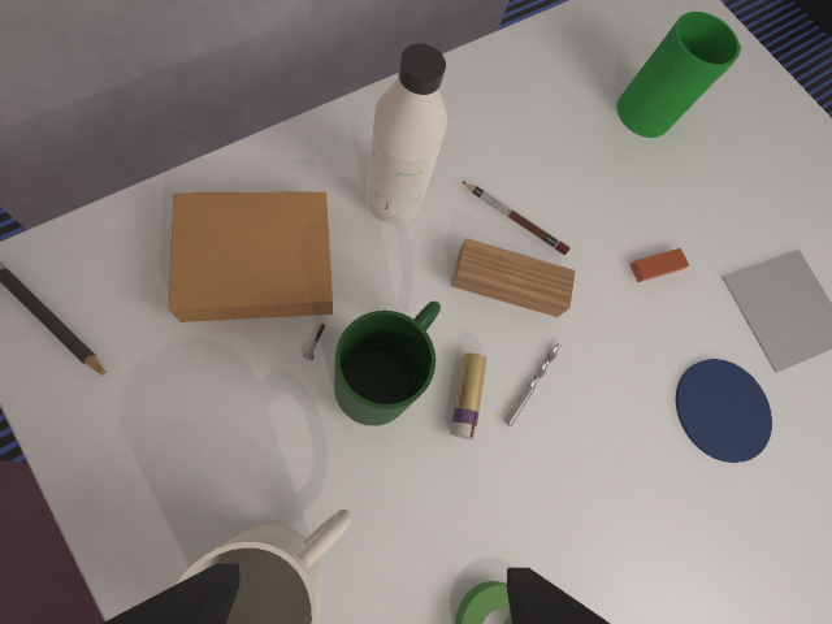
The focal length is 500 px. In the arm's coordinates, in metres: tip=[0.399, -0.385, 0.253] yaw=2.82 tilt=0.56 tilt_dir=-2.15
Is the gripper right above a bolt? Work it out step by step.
Bolt: at (310, 352)
Where the gripper would land: (346, 513)
Gap right in the image ≈ -0.035 m
Gap up in the image ≈ 0.121 m
Image right, in the arm's axes = (cos(yaw), sin(yaw)) = (cos(2.82), sin(2.82)) = (-0.949, 0.316)
Image up, in the arm's axes = (-sin(yaw), cos(yaw)) = (-0.316, -0.949)
Move = gap right × image right + gap up × image up = -0.035 × (-0.949, 0.316) + 0.121 × (-0.316, -0.949) = (-0.005, -0.126) m
New position = tip + move = (0.399, -0.385) + (-0.005, -0.126) = (0.394, -0.511) m
Distance to move = √((-0.005)² + (-0.126)²) = 0.126 m
Lined up (within 0.02 m)? 0.126 ≥ 0.02, so no
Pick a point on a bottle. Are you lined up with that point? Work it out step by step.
Bottle: at (407, 137)
Where the gripper would land: (346, 513)
Gap right in the image ≈ 0.028 m
Gap up in the image ≈ 0.256 m
Image right, in the arm's axes = (cos(yaw), sin(yaw)) = (cos(2.82), sin(2.82)) = (-0.949, 0.316)
Image up, in the arm's axes = (-sin(yaw), cos(yaw)) = (-0.316, -0.949)
Move = gap right × image right + gap up × image up = 0.028 × (-0.949, 0.316) + 0.256 × (-0.316, -0.949) = (-0.107, -0.234) m
New position = tip + move = (0.399, -0.385) + (-0.107, -0.234) = (0.292, -0.619) m
Distance to move = √((-0.107)² + (-0.234)²) = 0.257 m
Lined up (within 0.02 m)? 0.257 ≥ 0.02, so no
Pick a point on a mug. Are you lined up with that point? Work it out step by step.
Mug: at (272, 576)
Where the gripper would land: (346, 513)
Gap right in the image ≈ -0.049 m
Gap up in the image ≈ -0.047 m
Image right, in the arm's axes = (cos(yaw), sin(yaw)) = (cos(2.82), sin(2.82)) = (-0.949, 0.316)
Image up, in the arm's axes = (-sin(yaw), cos(yaw)) = (-0.316, -0.949)
Move = gap right × image right + gap up × image up = -0.049 × (-0.949, 0.316) + (-0.047) × (-0.316, -0.949) = (0.061, 0.029) m
New position = tip + move = (0.399, -0.385) + (0.061, 0.029) = (0.460, -0.356) m
Distance to move = √(0.061² + 0.029²) = 0.068 m
Lined up (within 0.02 m)? 0.068 ≥ 0.02, so no
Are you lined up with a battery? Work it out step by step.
Battery: at (468, 397)
Where the gripper would land: (346, 513)
Gap right in the image ≈ 0.097 m
Gap up in the image ≈ 0.087 m
Image right, in the arm's axes = (cos(yaw), sin(yaw)) = (cos(2.82), sin(2.82)) = (-0.949, 0.316)
Image up, in the arm's axes = (-sin(yaw), cos(yaw)) = (-0.316, -0.949)
Move = gap right × image right + gap up × image up = 0.097 × (-0.949, 0.316) + 0.087 × (-0.316, -0.949) = (-0.120, -0.052) m
New position = tip + move = (0.399, -0.385) + (-0.120, -0.052) = (0.279, -0.437) m
Distance to move = √((-0.120)² + (-0.052)²) = 0.131 m
Lined up (within 0.02 m)? 0.131 ≥ 0.02, so no
